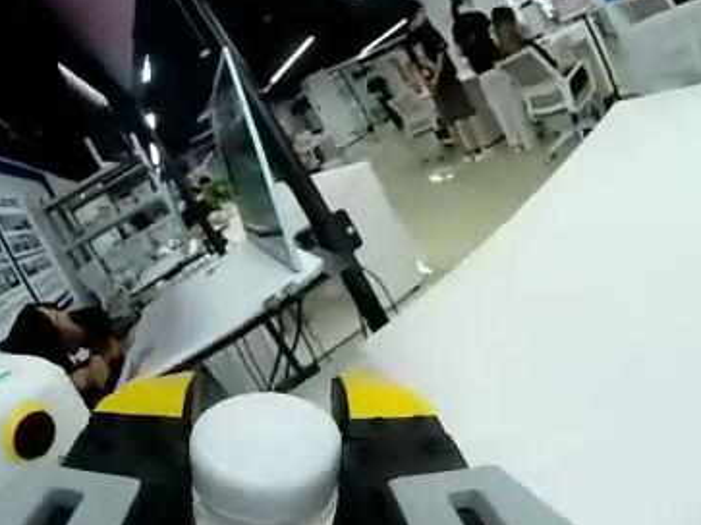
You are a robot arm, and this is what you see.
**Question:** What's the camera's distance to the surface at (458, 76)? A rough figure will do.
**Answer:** 3.6 m or so.

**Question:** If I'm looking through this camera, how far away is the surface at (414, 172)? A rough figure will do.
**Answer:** Approximately 4.6 m.

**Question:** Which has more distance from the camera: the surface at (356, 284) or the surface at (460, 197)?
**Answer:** That's the surface at (460, 197).

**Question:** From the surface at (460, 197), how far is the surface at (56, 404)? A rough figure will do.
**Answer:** I'd say 3.3 m.

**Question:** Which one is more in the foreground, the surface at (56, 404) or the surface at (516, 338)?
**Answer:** The surface at (56, 404) is closest.

